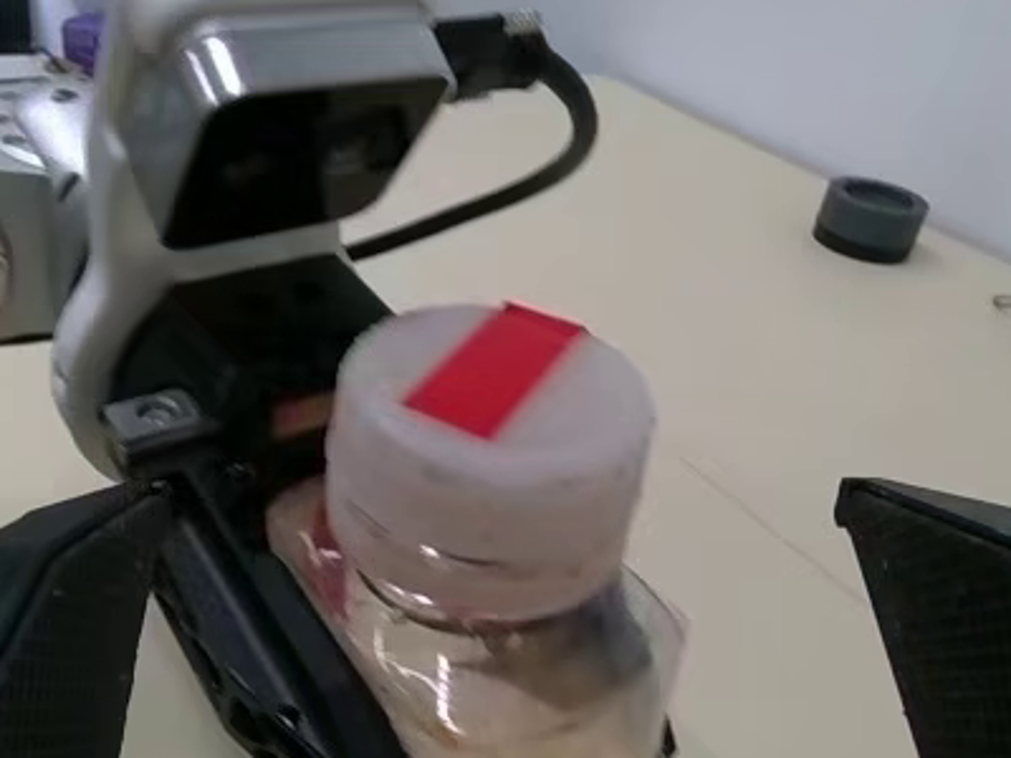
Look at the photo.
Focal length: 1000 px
Quick check: the red-and-white cap wider than 3 inches? (yes/no)
No.

Distance of the red-and-white cap from the lens? Roughly is fine.
5 inches.

